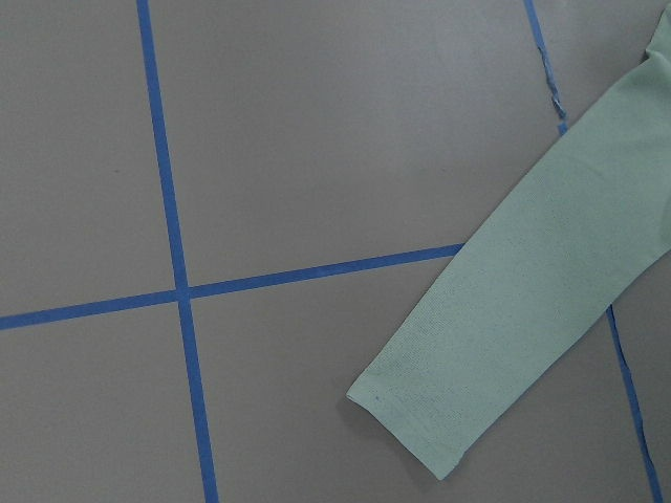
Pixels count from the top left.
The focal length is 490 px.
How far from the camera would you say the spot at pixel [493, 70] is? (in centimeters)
50.6 cm.
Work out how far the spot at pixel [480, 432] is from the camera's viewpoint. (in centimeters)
43.2 cm.
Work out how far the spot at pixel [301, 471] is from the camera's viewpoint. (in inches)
15.8 in.
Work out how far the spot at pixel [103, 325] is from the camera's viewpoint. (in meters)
0.392 m.
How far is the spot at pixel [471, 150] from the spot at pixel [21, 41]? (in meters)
0.419 m.
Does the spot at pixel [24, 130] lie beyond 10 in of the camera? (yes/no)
Yes.
